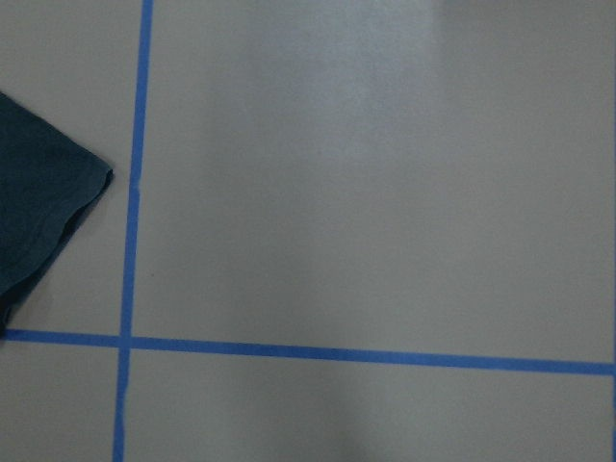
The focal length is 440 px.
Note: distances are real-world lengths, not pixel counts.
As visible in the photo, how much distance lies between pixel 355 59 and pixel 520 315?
249 mm

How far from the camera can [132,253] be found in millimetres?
378

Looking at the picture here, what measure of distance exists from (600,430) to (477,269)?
157mm

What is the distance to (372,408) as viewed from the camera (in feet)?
1.179

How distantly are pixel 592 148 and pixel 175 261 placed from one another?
35.4 cm

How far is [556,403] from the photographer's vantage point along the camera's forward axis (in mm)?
352

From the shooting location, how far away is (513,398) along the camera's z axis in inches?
13.92

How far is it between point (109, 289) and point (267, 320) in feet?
0.451

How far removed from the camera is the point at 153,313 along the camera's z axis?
1.227 feet

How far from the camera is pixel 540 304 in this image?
0.356 m

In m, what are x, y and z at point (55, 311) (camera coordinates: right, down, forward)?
(-0.217, 0.070, 0.380)

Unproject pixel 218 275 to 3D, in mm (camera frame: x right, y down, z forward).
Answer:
(-76, 39, 372)

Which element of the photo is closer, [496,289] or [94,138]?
[496,289]

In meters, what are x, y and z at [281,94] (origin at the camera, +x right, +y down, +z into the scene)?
(-0.023, -0.114, 0.377)

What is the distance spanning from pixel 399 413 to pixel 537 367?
0.115m

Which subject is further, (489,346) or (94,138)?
(94,138)

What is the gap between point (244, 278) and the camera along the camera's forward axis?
370mm

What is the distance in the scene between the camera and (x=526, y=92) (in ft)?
1.196

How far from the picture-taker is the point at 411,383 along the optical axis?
0.359m

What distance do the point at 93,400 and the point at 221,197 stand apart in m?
0.201
